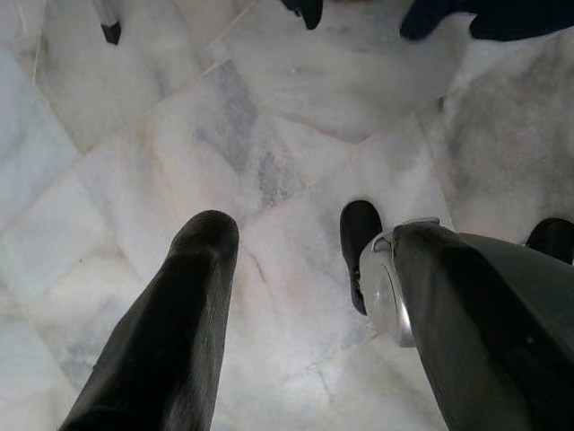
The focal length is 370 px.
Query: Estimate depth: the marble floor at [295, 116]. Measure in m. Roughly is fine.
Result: 0.62 m
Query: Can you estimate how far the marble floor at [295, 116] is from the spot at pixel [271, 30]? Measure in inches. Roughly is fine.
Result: 6 in
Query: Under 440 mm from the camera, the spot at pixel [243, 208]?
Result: no
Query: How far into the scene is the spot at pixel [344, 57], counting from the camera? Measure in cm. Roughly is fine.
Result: 60 cm
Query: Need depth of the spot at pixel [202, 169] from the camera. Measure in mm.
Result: 641 mm
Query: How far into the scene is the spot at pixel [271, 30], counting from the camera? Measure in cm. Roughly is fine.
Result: 61 cm
